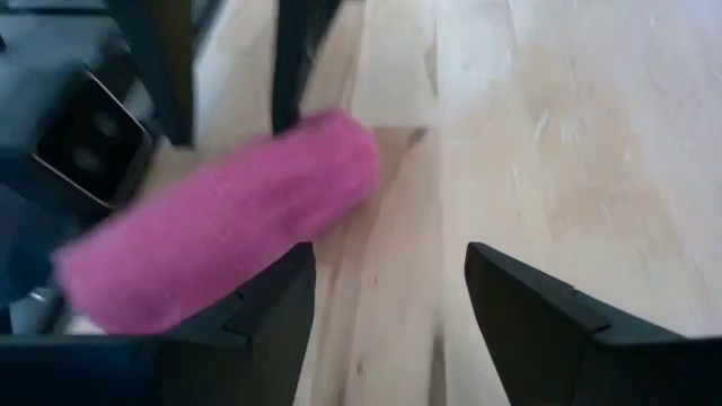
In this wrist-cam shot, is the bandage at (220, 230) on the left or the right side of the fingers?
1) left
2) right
1
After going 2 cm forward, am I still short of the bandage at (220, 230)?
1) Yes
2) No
2
